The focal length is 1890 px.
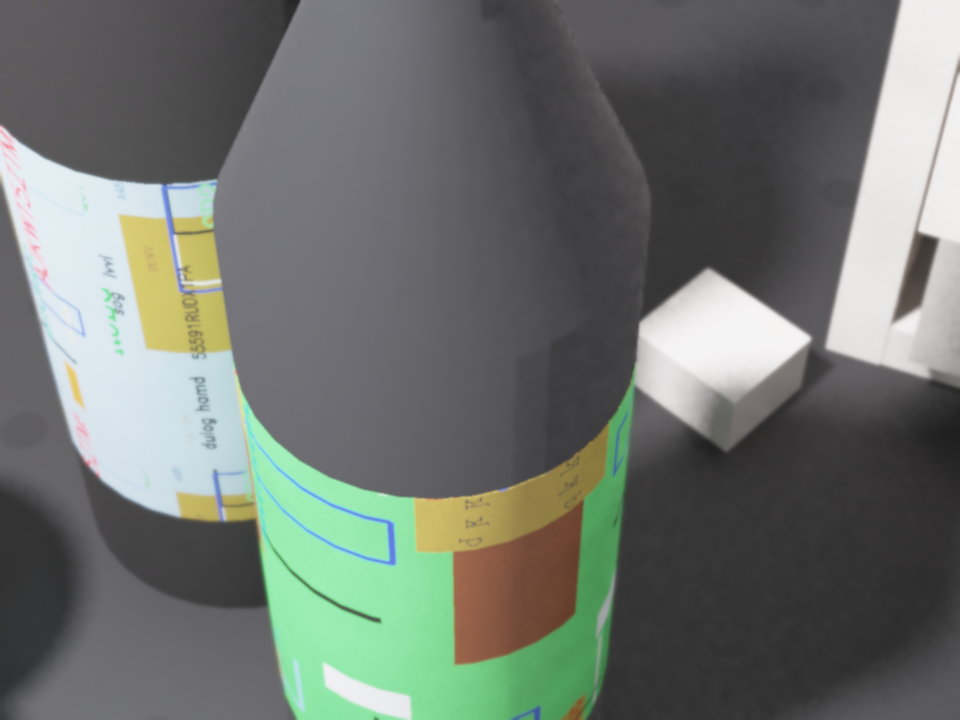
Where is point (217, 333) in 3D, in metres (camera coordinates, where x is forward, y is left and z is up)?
(0.409, 0.057, 0.006)

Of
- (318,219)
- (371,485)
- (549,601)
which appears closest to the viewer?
(318,219)

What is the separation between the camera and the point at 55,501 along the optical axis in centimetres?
51.4

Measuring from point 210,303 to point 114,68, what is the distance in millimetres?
66

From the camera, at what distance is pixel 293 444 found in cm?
33.3

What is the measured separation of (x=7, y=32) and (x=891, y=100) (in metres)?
0.227

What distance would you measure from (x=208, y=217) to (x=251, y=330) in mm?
69

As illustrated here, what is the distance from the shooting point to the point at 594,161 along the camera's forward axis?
0.305 m

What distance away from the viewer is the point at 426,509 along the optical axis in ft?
1.092

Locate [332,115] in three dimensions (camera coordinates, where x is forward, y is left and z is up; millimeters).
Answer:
(289, 23, 37)

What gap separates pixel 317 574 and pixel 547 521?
0.157 ft

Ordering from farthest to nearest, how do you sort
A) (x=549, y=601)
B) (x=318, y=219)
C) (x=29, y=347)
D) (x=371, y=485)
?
(x=29, y=347), (x=549, y=601), (x=371, y=485), (x=318, y=219)

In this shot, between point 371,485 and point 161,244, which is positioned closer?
point 371,485

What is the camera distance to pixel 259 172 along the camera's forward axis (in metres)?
0.305

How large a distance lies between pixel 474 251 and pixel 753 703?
0.718 ft

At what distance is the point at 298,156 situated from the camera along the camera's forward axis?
0.296m

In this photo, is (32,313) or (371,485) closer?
(371,485)

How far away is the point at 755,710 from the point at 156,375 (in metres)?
0.173

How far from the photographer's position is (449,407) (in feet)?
1.021

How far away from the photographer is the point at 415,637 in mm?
366

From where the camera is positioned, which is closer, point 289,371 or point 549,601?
point 289,371

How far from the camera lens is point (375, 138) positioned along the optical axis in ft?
0.941

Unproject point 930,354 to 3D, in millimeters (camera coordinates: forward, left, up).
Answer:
(518, -124, 2)
